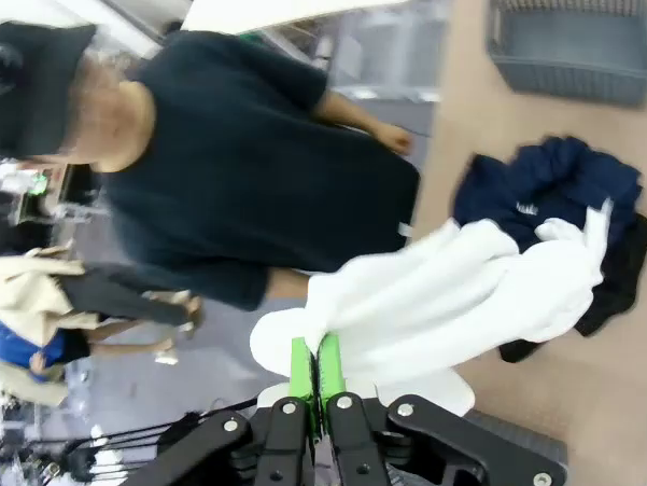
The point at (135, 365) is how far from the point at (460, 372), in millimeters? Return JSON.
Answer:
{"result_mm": 3208}
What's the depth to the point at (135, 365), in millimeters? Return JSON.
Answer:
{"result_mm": 3066}
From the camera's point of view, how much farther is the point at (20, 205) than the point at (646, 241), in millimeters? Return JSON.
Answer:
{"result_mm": 3919}
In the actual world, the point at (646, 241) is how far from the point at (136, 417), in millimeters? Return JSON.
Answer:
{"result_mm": 3700}
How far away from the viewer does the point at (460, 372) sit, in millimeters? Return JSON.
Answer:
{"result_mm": 644}
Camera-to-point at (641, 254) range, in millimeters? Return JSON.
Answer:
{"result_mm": 439}
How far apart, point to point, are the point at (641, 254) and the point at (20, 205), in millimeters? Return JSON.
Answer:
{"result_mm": 6227}
